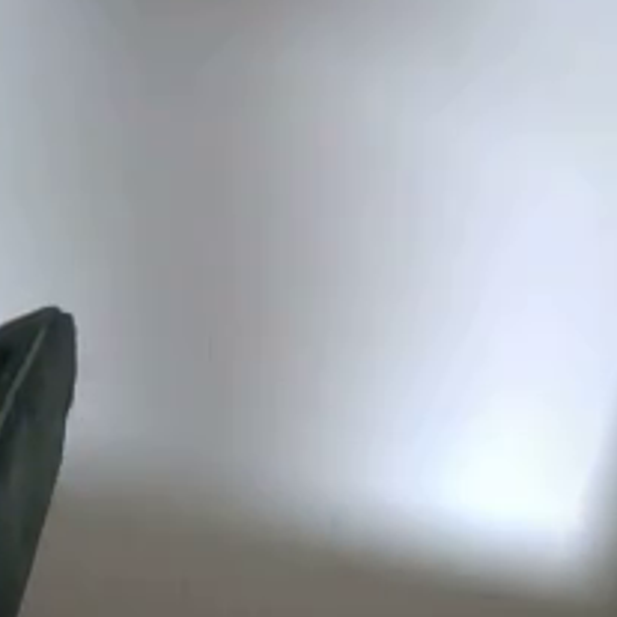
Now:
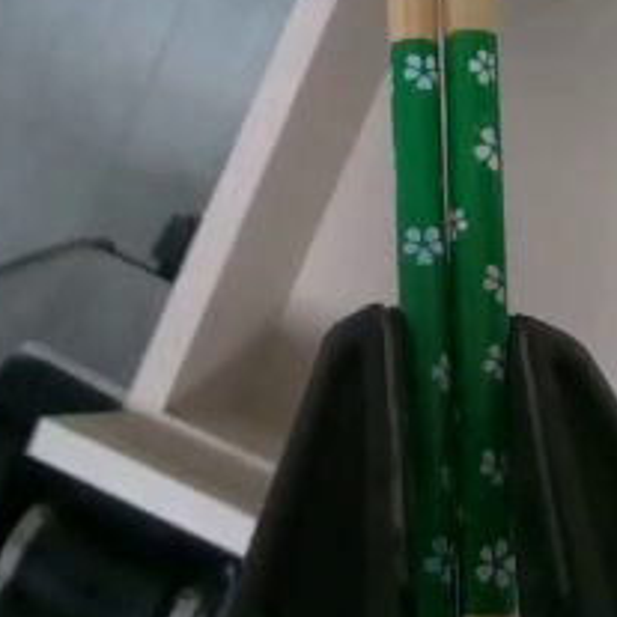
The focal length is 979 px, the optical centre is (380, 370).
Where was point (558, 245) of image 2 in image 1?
[196, 206]
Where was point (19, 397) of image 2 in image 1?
out of view
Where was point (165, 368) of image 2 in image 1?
out of view
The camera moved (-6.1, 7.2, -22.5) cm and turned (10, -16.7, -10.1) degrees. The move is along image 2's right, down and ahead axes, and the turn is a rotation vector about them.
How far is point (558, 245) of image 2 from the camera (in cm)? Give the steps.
Match in image 1: (196, 206)
Lens distortion: small
Without the rotation = (196, 206) rotated by (-10, 16.7, 10.1) degrees = (500, 375)
Disparity in y = 375 - 245 = 130 px
Pixels from centre = 375 - 370 = 5 px
Depth = (focal length * move down - pixels from centre * move ahead) / disparity = (979 * 7.2 - 5 * (-22.5)) / 130 = (7048.8 - (-112.5)) / 130 = 7161.3 / 130 = 55.1 cm
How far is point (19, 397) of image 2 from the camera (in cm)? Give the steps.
Match in image 1: out of view, so can't triangulate
Depth by eye ~ 78.0 cm
